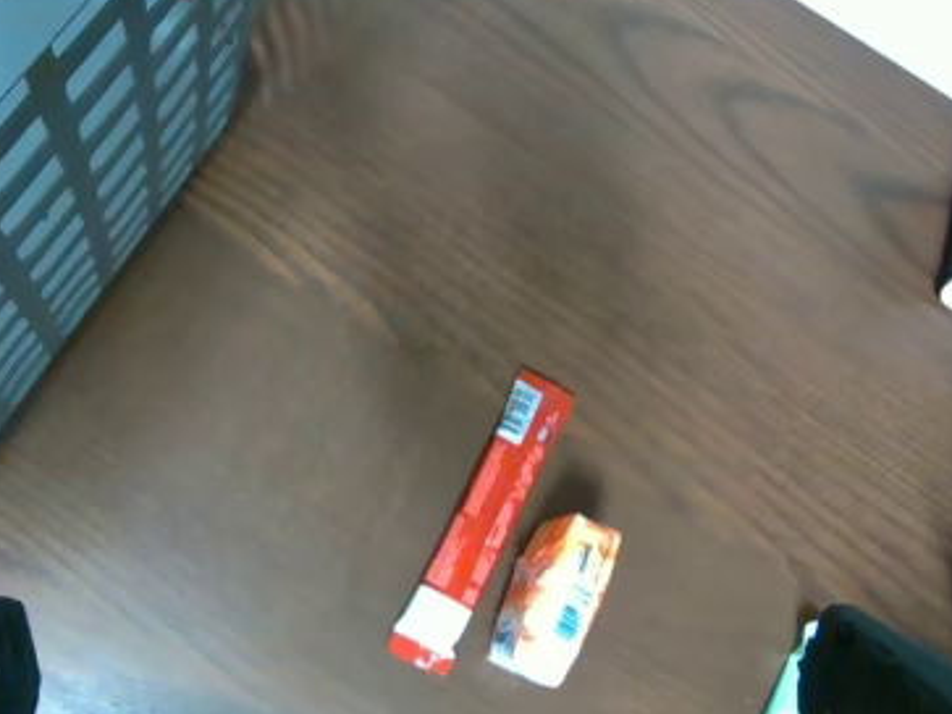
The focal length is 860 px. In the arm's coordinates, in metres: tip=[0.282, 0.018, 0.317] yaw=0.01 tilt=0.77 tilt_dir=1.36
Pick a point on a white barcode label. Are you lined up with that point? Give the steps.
White barcode label: at (528, 397)
Going straight down, the gripper lands at: (274, 610)
Gap right in the image ≈ 0.124 m
Gap up in the image ≈ 0.108 m
Image right, in the arm's axes = (cos(yaw), sin(yaw)) = (cos(0.01), sin(0.01)) = (1.000, 0.010)
Image up, in the arm's axes = (-sin(yaw), cos(yaw)) = (-0.010, 1.000)
Move = gap right * image right + gap up * image up = 0.124 * (1.000, 0.010) + 0.108 * (-0.010, 1.000) = (0.123, 0.109) m
Target = tip + move = (0.282, 0.018) + (0.123, 0.109) = (0.405, 0.127) m
Length of the move = sqrt(0.123^2 + 0.109^2) = 0.164 m
Lined up (within 0.02 m)? 0.164 >= 0.02, so no
